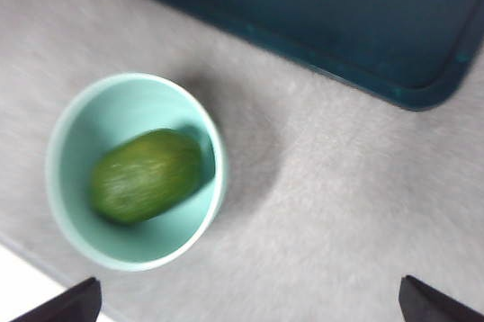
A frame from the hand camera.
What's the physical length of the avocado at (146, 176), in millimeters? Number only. 83
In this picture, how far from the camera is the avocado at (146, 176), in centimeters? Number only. 25.6
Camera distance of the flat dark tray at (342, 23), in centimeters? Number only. 26.9
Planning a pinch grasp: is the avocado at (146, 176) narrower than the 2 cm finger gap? No.
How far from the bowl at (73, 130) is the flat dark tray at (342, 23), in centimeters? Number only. 19.1
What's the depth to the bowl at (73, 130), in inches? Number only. 10.6
